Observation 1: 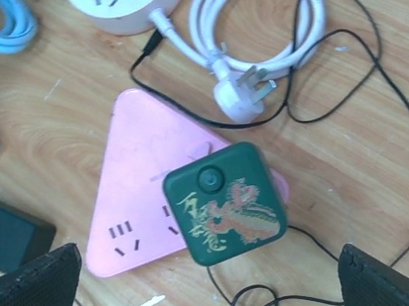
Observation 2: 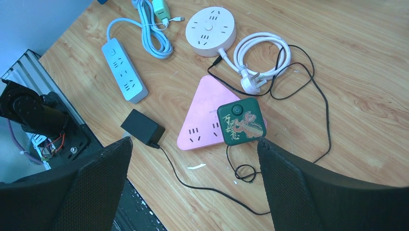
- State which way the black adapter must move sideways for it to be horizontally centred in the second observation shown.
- Right.
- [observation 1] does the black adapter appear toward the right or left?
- Left.
